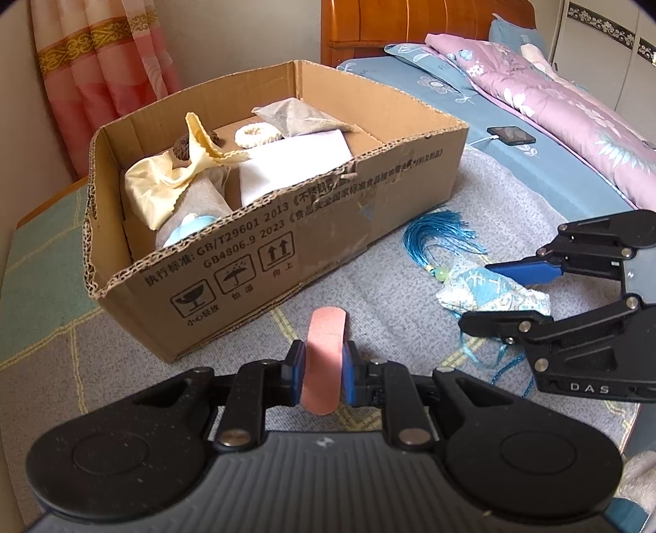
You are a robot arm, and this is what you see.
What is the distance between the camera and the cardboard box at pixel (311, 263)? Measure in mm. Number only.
182

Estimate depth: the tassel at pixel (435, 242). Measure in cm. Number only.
22.2

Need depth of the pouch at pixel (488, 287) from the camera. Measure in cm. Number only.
16.9

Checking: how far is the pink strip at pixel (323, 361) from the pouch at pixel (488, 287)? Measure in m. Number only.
0.109

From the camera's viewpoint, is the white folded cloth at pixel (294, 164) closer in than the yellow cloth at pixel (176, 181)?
Nope

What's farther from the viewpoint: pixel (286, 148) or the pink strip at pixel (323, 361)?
pixel (286, 148)

